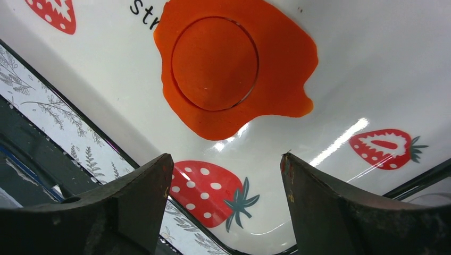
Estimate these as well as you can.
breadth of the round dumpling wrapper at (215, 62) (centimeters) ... 6
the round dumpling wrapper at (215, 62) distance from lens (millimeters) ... 166
